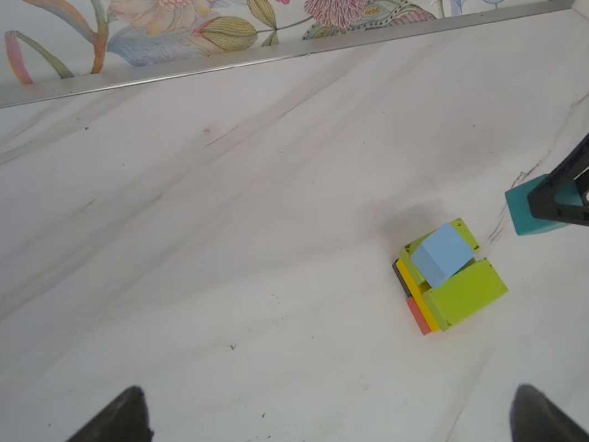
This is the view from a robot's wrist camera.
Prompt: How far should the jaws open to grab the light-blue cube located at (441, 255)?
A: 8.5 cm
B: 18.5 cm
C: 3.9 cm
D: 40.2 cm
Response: C

